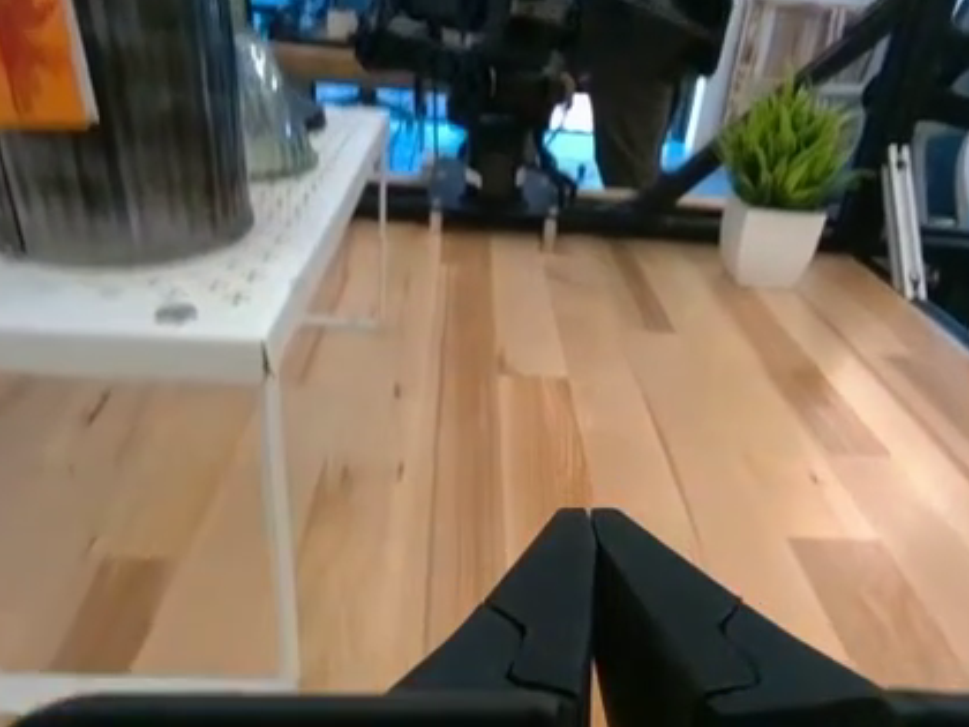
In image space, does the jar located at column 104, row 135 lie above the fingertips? yes
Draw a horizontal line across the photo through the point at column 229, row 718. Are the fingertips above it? yes
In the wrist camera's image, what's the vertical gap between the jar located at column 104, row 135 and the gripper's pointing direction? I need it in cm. up 5.9
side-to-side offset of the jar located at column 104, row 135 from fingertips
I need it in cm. left 12.5
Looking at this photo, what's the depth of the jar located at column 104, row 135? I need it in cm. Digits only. 20.1
